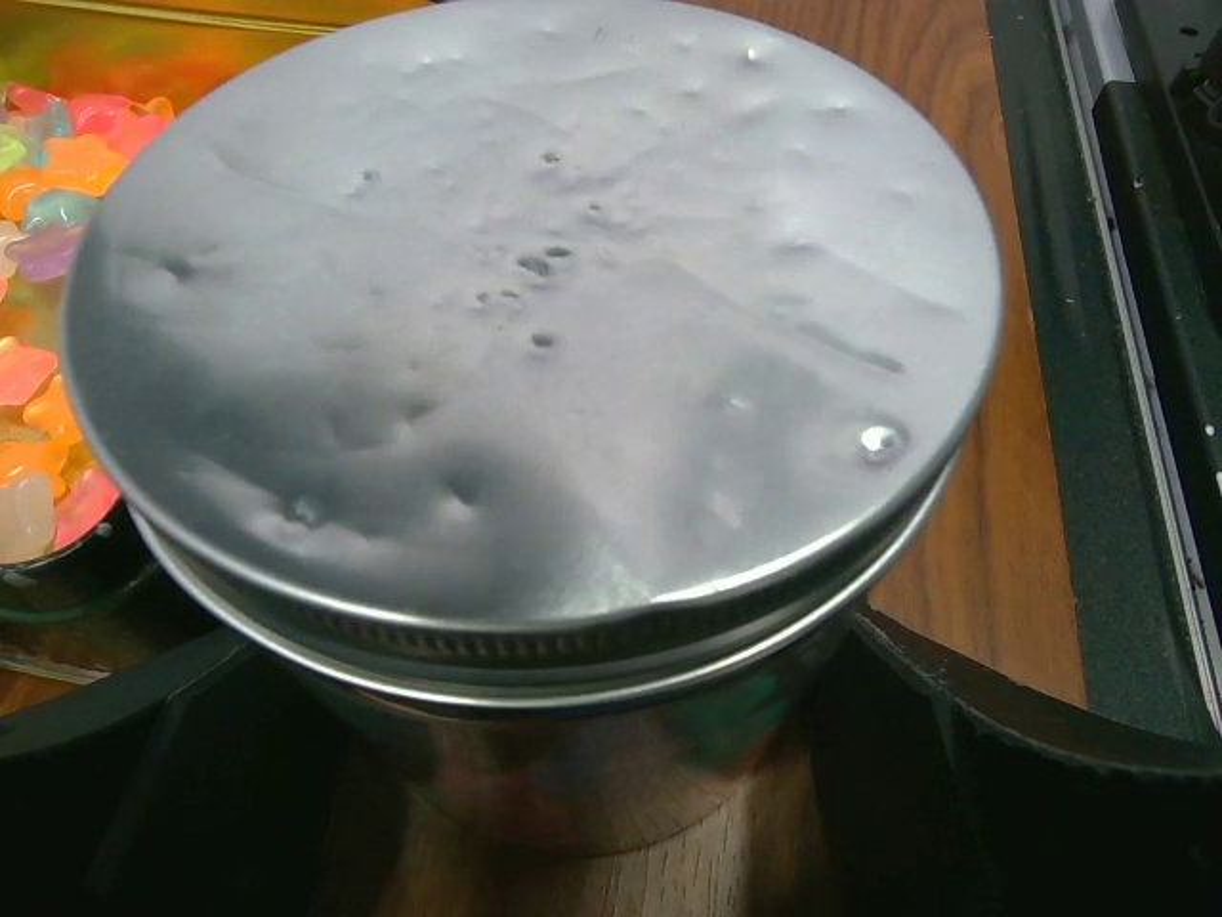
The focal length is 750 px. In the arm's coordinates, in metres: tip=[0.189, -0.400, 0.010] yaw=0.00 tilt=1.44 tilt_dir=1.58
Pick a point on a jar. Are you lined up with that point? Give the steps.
Jar: pixel (537, 344)
Where the gripper would land, going straight down: (582, 587)
Error right in the image ≈ 0.005 m, ignoring height (the point only appears left of the landing spot because of the viewpoint)
Error up in the image ≈ -0.022 m, ignoring height (the point only appears above the landing spot because of the viewpoint)
Image right, in the arm's axes = (cos(yaw), sin(yaw)) = (cos(0.00), sin(0.00)) = (1.000, 0.000)
Image up, in the arm's axes = (-sin(yaw), cos(yaw)) = (0.000, 1.000)
Move = error right × image right + error up × image up = 0.005 × (1.000, 0.000) + (-0.022) × (0.000, 1.000) = (0.005, -0.022) m
Goal = tip + move = (0.189, -0.400) + (0.005, -0.022) = (0.194, -0.422) m
Distance to move = √(0.005² + (-0.022)²) = 0.023 m
Lined up (within 0.02 m)? 0.023 ≥ 0.02, so no
